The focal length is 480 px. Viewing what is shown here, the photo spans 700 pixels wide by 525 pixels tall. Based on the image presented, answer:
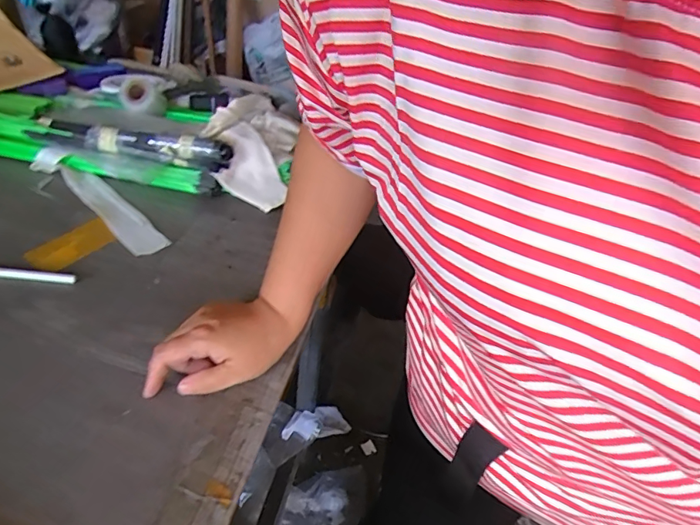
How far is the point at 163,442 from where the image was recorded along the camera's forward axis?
0.366 meters

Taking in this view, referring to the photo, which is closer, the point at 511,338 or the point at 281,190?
the point at 511,338

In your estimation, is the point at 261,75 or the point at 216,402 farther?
the point at 261,75

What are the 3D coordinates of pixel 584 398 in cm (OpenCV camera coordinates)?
(9.8, 5.7, 20.7)

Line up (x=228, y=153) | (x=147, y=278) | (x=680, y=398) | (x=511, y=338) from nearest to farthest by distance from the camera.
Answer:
(x=680, y=398) < (x=511, y=338) < (x=147, y=278) < (x=228, y=153)

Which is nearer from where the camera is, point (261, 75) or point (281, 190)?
point (281, 190)

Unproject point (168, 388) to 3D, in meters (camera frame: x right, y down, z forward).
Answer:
(-0.155, 0.107, 0.397)

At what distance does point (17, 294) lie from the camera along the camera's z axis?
1.501 feet

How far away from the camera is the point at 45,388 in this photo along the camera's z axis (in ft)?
1.256

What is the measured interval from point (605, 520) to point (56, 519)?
38.3cm

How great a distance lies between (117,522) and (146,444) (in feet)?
0.191

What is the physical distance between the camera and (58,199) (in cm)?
59.1

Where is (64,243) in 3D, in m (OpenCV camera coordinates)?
(-0.321, -0.021, 0.519)

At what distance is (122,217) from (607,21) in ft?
1.754

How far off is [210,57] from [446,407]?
2.456 metres

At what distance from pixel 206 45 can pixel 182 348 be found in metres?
2.431

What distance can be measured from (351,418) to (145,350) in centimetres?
94.5

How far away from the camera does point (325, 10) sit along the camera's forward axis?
0.240 meters

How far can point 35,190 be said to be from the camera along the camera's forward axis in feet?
1.954

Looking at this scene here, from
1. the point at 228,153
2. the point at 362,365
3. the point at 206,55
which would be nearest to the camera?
the point at 228,153

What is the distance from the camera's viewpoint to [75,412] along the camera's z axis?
36.9 cm

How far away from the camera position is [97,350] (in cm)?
42.5

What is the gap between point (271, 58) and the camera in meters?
2.415
